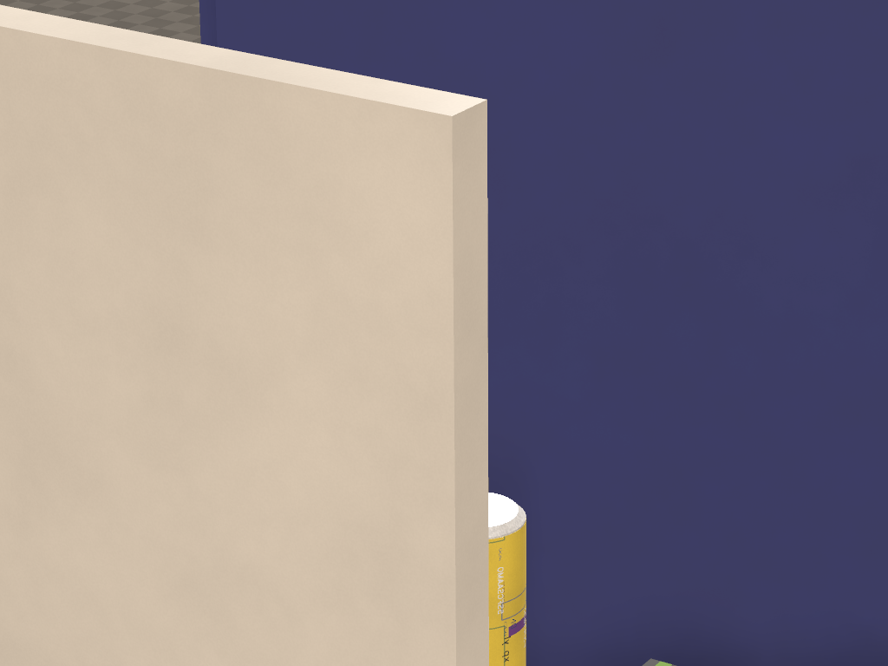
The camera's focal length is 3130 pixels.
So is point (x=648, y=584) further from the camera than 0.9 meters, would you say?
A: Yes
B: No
A
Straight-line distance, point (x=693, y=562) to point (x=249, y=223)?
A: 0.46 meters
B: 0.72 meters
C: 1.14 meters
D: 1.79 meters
B
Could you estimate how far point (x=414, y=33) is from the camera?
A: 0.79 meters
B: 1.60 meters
B
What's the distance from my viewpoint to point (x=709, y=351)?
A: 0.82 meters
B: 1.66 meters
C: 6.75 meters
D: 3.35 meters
B
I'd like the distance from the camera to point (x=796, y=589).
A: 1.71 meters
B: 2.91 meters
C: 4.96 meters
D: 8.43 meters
A
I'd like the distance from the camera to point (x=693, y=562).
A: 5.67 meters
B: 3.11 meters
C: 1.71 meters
C
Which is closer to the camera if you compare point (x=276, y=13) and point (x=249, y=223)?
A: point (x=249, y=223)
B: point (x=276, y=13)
A
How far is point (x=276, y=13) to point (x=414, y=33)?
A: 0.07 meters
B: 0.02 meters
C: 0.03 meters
A
